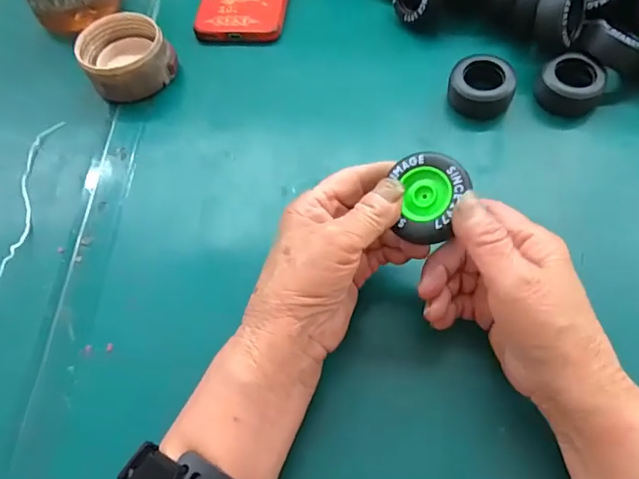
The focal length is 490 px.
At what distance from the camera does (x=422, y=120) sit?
0.383 metres

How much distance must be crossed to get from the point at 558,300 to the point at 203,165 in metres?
0.268

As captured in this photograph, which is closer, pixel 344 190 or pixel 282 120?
pixel 344 190

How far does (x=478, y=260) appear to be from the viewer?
23.9 centimetres

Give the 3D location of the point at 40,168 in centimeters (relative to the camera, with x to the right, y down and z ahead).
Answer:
(-21.2, -5.3, 39.1)

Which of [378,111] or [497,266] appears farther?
[378,111]

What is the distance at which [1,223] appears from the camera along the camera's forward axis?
360 millimetres

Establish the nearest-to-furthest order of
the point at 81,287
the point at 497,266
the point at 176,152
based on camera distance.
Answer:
the point at 497,266 → the point at 81,287 → the point at 176,152

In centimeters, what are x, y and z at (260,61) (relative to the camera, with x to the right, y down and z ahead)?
(-4.9, -15.1, 43.1)

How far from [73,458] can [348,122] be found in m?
0.295

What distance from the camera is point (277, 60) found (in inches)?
16.97

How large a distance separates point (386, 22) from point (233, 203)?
0.723ft

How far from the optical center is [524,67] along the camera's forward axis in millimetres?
398

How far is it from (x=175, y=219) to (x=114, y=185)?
58 millimetres

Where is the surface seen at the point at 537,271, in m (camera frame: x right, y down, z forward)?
(0.105, 0.015, 0.230)

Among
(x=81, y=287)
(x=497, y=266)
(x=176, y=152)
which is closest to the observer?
(x=497, y=266)

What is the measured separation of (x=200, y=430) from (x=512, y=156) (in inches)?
10.93

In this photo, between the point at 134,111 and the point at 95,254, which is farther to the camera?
the point at 134,111

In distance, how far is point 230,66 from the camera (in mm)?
431

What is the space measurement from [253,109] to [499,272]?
25.4cm

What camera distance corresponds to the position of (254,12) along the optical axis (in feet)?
1.455

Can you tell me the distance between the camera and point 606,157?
359mm

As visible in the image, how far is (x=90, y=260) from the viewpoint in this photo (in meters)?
0.346
